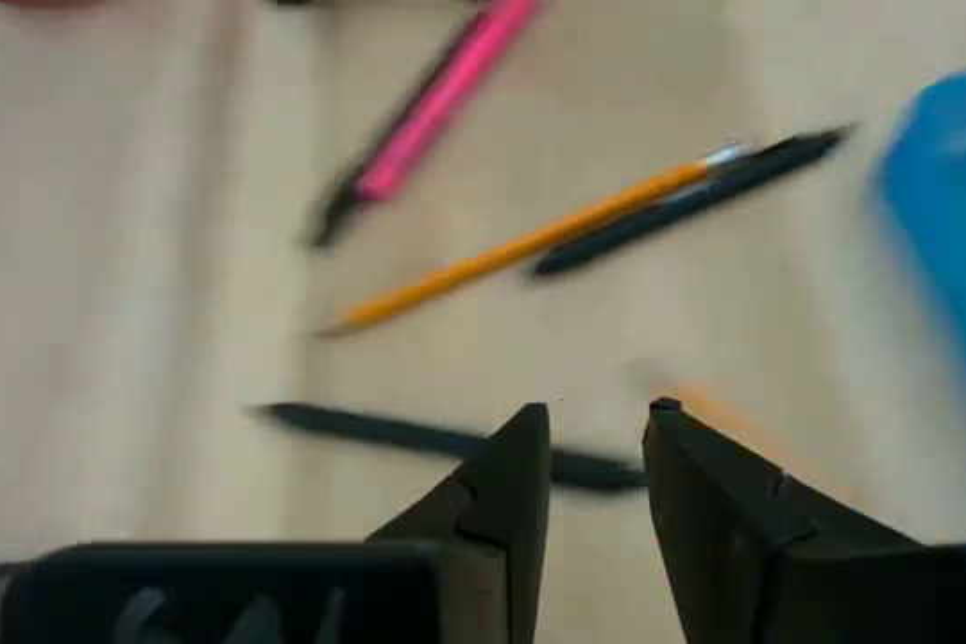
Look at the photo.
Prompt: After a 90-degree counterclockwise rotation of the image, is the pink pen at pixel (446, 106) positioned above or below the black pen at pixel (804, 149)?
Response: Below.

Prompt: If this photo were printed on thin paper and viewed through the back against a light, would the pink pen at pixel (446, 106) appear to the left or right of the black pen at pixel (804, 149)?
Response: Right.

